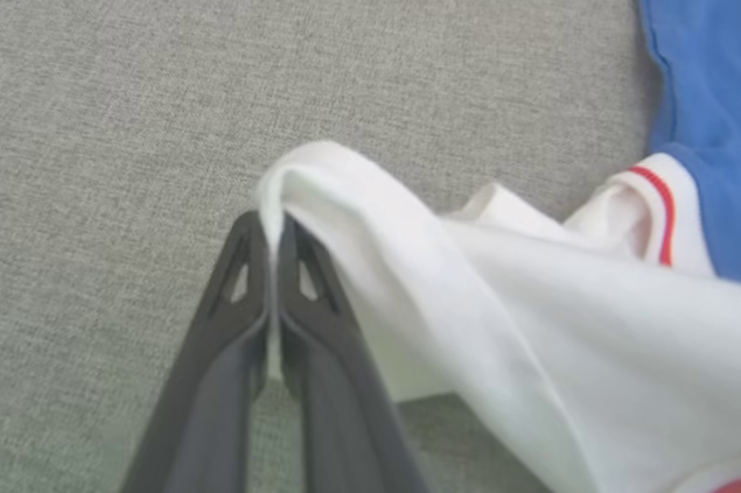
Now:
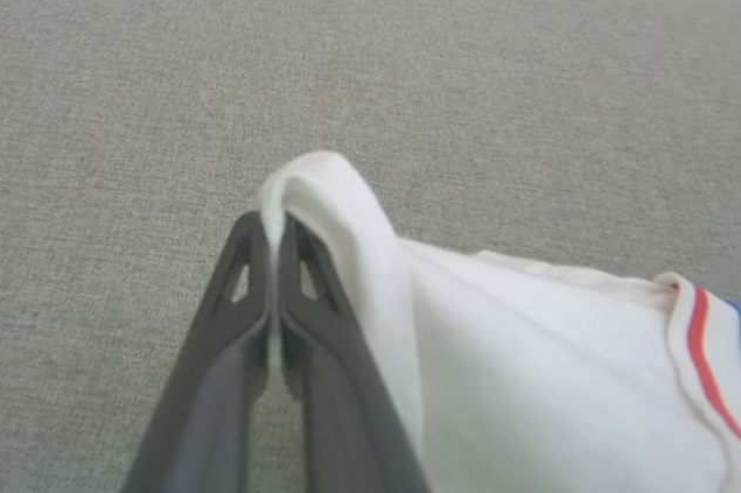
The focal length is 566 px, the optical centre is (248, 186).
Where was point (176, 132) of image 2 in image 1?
[386, 3]
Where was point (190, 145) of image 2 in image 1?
[402, 17]
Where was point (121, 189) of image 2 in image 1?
[334, 52]
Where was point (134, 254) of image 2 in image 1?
[353, 115]
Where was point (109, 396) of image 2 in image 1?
hidden
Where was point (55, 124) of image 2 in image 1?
out of view
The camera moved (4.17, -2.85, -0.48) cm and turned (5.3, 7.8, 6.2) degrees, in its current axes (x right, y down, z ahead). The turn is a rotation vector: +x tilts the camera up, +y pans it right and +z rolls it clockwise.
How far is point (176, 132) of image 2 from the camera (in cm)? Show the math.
In image 1: (386, 3)
Lens distortion: small
Corrected for the turn = (386, 3) rotated by (-5.3, -7.8, -6.2) degrees = (287, 53)
Parallax in x = 287 - 176 = 111 px
Pixels from centre = 287 - 248 = 39 px
Depth = (focal length × move right - pixels from centre × move ahead) / parallax = (566 × 4.17 - 39 × (-0.48)) / 111 = (2360.22 - (-18.72)) / 111 = 2378.94 / 111 = 21.4 cm
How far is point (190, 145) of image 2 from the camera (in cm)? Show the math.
In image 1: (402, 17)
Lens distortion: small
Corrected for the turn = (402, 17) rotated by (-5.3, -7.8, -6.2) degrees = (304, 65)
Parallax in x = 304 - 190 = 114 px
Pixels from centre = 304 - 248 = 56 px
Depth = (focal length × move right - pixels from centre × move ahead) / parallax = (566 × 4.17 - 56 × (-0.48)) / 114 = (2360.22 - (-26.88)) / 114 = 2387.1 / 114 = 20.9 cm
